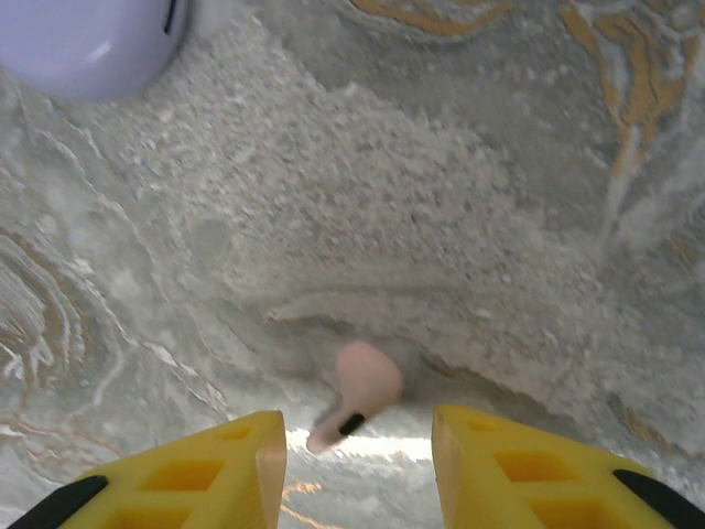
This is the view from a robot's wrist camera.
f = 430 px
The estimated depth of the loose pink earbud at (361, 386) from the camera is 0.10 m.
The point at (47, 57) sits 0.09 m from the camera.
The camera sees the point at (6, 250) at a depth of 0.12 m.
